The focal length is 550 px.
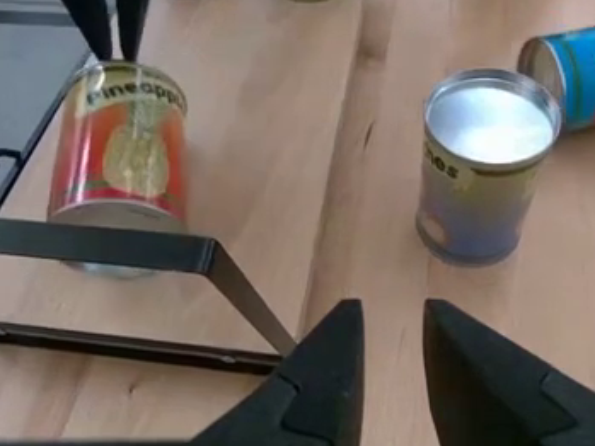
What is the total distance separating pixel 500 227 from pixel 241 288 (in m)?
0.181

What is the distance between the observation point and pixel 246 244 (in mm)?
312

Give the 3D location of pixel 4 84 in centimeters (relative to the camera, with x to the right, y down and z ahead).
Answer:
(-88.5, -42.0, 176.6)

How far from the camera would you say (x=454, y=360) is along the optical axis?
8.5 cm

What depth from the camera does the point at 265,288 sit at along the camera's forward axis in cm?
29.4

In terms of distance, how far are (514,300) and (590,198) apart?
9.6 cm

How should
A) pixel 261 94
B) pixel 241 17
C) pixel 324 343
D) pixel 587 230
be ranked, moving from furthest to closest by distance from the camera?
pixel 241 17 > pixel 261 94 > pixel 587 230 > pixel 324 343

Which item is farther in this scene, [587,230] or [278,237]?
[587,230]

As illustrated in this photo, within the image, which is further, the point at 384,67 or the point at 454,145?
the point at 384,67

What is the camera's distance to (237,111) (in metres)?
0.372

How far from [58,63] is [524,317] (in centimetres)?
179.8

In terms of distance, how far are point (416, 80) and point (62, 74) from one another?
1.584m

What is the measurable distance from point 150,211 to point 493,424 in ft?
0.758

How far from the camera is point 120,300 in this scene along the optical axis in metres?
0.303

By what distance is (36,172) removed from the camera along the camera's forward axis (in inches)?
14.36

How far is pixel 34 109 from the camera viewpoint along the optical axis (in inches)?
65.88

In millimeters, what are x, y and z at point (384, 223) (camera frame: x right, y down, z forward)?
(58, 1, 361)

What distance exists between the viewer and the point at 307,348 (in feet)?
0.267

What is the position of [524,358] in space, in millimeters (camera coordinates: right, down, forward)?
(33, 19, 76)

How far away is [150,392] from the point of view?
0.318 metres

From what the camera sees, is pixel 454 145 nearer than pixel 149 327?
Yes

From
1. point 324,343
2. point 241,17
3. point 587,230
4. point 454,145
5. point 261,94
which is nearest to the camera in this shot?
point 324,343
